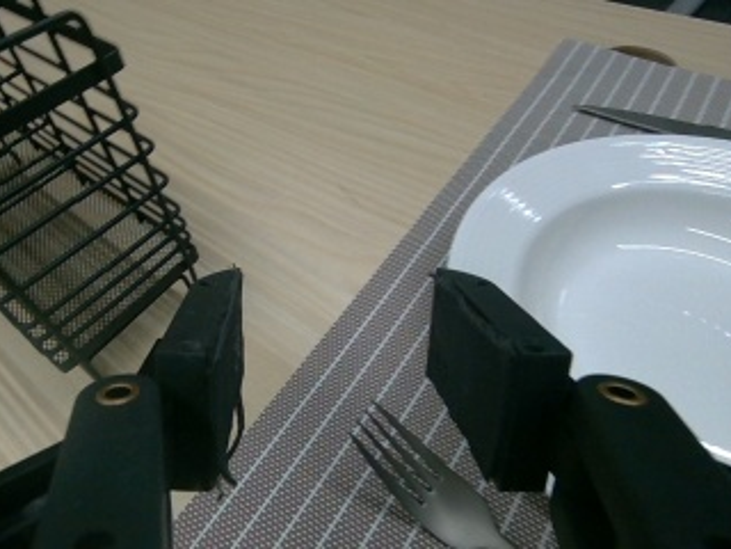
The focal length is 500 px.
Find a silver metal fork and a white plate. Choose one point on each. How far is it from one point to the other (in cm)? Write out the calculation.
Silver metal fork: at (437, 497), depth ≈ 18.5 cm
White plate: at (622, 232), depth ≈ 24.0 cm
Offset across the image ≈ 14.9 cm
Depth offset = 24.0 - 18.5 = 5.5 cm
Straight-line distance = √(offset across the image² + depth offset²) = √(14.9² + 5.5²) = 15.9 cm
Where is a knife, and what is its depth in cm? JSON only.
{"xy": [638, 120], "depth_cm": 30.7}
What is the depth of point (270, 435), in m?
0.210
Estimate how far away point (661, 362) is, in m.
0.210
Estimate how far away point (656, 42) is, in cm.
36.2
